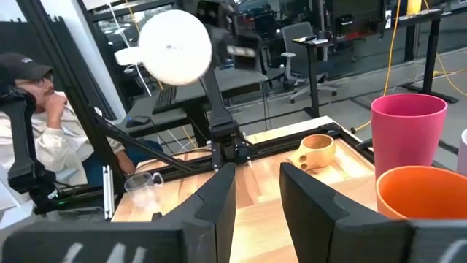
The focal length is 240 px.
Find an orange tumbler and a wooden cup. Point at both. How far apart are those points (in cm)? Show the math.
Orange tumbler: at (420, 191), depth ≈ 22.7 cm
Wooden cup: at (314, 155), depth ≈ 62.3 cm
Gap in the image plane ≈ 2.4 cm
Depth gap = 62.3 - 22.7 = 39.6 cm
Total distance = sqrt(gap in the image plane^2 + depth gap^2) = sqrt(2.4^2 + 39.6^2) = 39.7 cm
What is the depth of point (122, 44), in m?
3.65
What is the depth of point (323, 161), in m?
0.63
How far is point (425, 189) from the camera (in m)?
0.23
